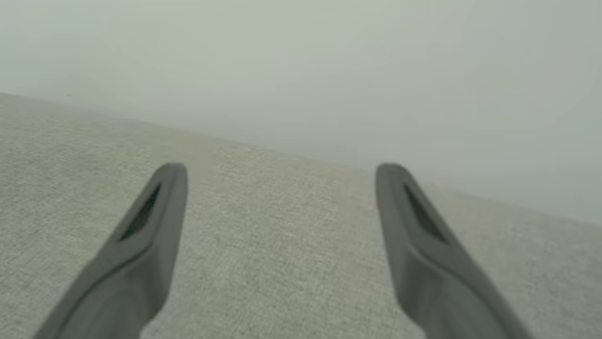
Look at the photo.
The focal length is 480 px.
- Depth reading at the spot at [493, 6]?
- 411 millimeters
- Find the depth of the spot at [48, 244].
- 237 millimeters
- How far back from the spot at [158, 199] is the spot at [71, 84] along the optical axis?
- 557 millimeters
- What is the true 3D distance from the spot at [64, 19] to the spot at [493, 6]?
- 521 millimeters
